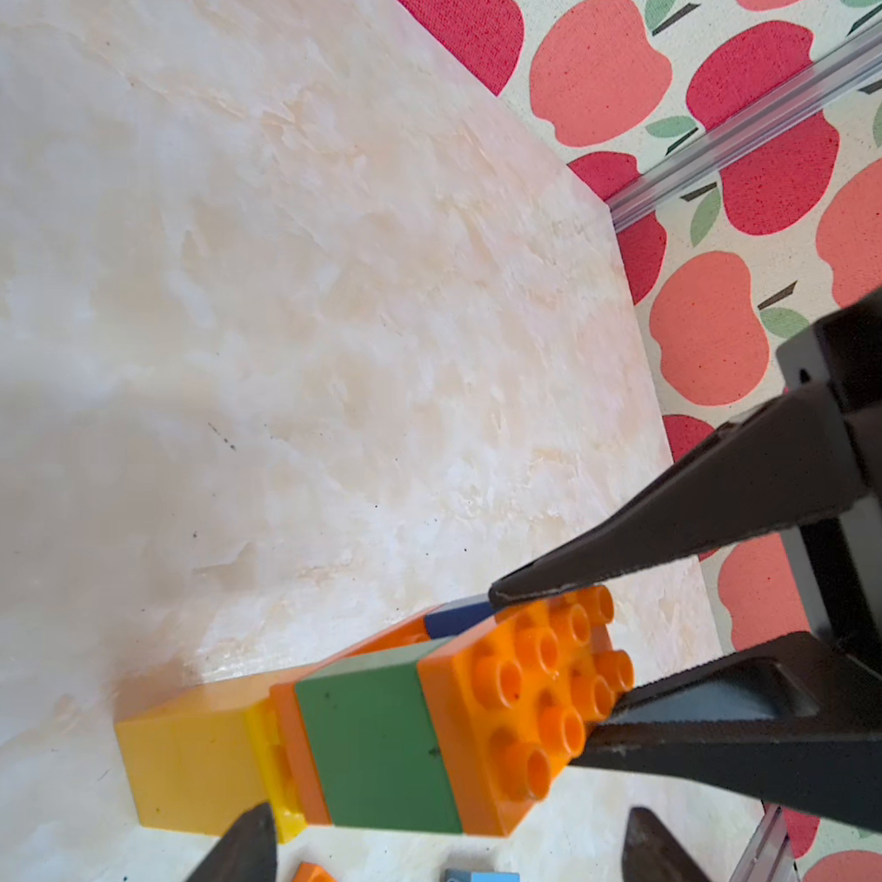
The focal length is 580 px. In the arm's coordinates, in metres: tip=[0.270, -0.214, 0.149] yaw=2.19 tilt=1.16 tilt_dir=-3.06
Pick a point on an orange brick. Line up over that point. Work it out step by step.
Orange brick: pixel (527, 677)
Going straight down, the gripper lands at: (102, 816)
Gap right in the image ≈ 0.013 m
Gap up in the image ≈ 0.024 m
Image right, in the arm's axes = (cos(yaw), sin(yaw)) = (cos(2.19), sin(2.19)) = (-0.580, 0.814)
Image up, in the arm's axes = (-sin(yaw), cos(yaw)) = (-0.814, -0.580)
Move = gap right × image right + gap up × image up = 0.013 × (-0.580, 0.814) + 0.024 × (-0.814, -0.580) = (-0.027, -0.003) m
Target = tip + move = (0.270, -0.214) + (-0.027, -0.003) = (0.243, -0.217) m
Length of the move = √((-0.027)² + (-0.003)²) = 0.027 m
Lined up already (within 0.02 m)? 0.027 ≥ 0.02, so no
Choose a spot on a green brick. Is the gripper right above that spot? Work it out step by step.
Green brick: pixel (370, 731)
Going straight down, the gripper lands at: (102, 816)
Gap right in the image ≈ 0.003 m
Gap up in the image ≈ 0.016 m
Image right, in the arm's axes = (cos(yaw), sin(yaw)) = (cos(2.19), sin(2.19)) = (-0.580, 0.814)
Image up, in the arm's axes = (-sin(yaw), cos(yaw)) = (-0.814, -0.580)
Move = gap right × image right + gap up × image up = 0.003 × (-0.580, 0.814) + 0.016 × (-0.814, -0.580) = (-0.015, -0.007) m
Target = tip + move = (0.270, -0.214) + (-0.015, -0.007) = (0.255, -0.221) m
Length of the move = √((-0.015)² + (-0.007)²) = 0.017 m
Lined up (within 0.02 m)? 0.017 < 0.02, so yes
